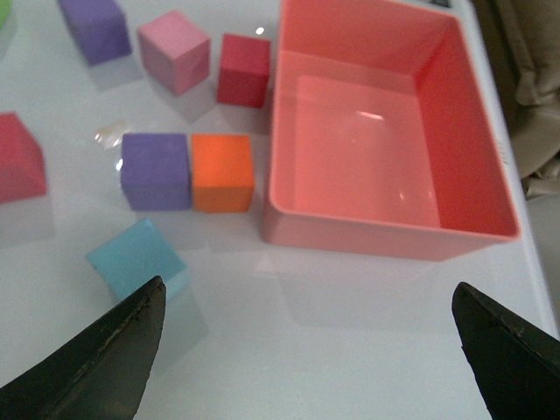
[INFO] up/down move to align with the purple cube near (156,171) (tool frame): 51 millimeters down
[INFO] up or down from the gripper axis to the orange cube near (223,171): down
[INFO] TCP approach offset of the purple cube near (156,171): 209 millimeters
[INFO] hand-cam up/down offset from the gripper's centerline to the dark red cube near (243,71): 13 millimeters up
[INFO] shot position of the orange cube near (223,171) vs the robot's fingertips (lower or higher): higher
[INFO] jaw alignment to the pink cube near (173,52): 127 millimeters to the left; 33 millimeters up
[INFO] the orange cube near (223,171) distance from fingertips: 241 millimeters
